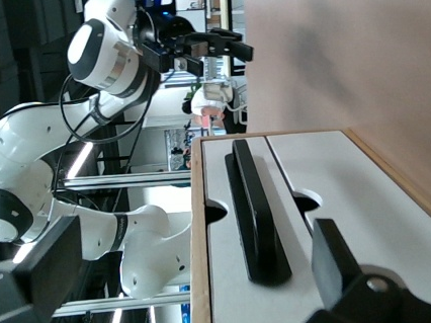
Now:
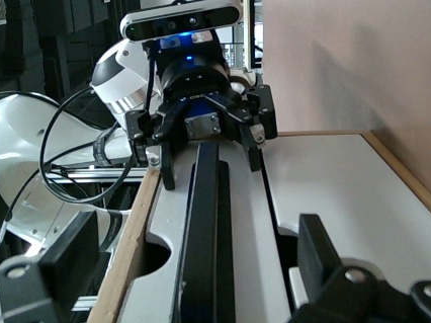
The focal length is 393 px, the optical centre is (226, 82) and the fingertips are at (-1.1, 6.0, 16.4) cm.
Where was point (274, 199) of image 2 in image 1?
[286, 174]
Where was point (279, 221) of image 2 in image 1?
[293, 188]
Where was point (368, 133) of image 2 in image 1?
[347, 129]
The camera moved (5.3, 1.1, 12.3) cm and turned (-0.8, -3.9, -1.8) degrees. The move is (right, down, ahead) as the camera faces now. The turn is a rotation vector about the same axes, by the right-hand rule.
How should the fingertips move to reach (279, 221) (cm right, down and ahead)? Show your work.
In image 1: (293, 188)
Lens distortion: small
Corrected for the turn = (293, 188) rotated by (0.8, 3.9, 1.8) degrees = (317, 186)
Parallax in x = 317 - 279 = 38 px
Pixels from centre = 317 - 226 = 91 px
Depth = (focal length * move right - pixels from centre * move ahead) / parallax = (393 * 5.3 - 91 * 12.3) / 38 = (2082.9 - 1119.3) / 38 = 963.6 / 38 = 25.4 cm
Right of the camera = (x - centre x) * depth / focal length = (279 - 226) * 25.4 / 393 = 3.4 cm
Down from the camera = (y - centre y) * depth / focal length = (221 - 82) * 25.4 / 393 = 9.0 cm
Offset = (right, down, depth) - fingertips = (3.4, 9.0, 25.4) - (-1.1, 6.0, 16.4) = (4.5, 3.0, 9.0) cm
Is that point where the fingertips would close? no
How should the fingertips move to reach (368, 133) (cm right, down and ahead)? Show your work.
In image 1: (347, 129)
Lens distortion: small
Corrected for the turn = (347, 129) rotated by (0.8, 3.9, 1.8) degrees = (375, 129)
Parallax in x = 375 - 368 = 7 px, too small to triangulate
Estimated depth: about 37.6 cm
Right of the camera = (x - centre x) * depth / focal length = (368 - 226) * 37.6 / 393 = 13.6 cm
Down from the camera = (y - centre y) * depth / focal length = (133 - 82) * 37.6 / 393 = 4.9 cm
Offset = (right, down, depth) - fingertips = (13.6, 4.9, 37.6) - (-1.1, 6.0, 16.4) = (14.7, -1.1, 21.2) cm
Is that point where the fingertips would close? no
